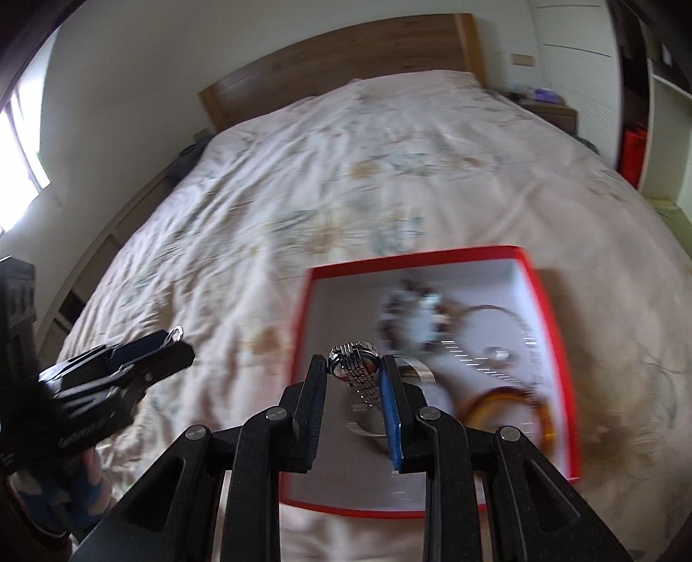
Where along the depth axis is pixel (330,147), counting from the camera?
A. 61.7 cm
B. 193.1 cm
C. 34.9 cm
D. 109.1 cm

A. 61.7 cm

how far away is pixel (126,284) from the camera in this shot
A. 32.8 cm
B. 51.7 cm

B. 51.7 cm

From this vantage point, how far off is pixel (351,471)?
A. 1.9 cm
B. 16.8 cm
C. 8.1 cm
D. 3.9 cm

B. 16.8 cm

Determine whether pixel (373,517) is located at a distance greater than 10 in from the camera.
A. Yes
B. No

B. No

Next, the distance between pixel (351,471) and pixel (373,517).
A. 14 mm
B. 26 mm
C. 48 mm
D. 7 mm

C. 48 mm

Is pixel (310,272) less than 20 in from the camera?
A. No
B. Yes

B. Yes

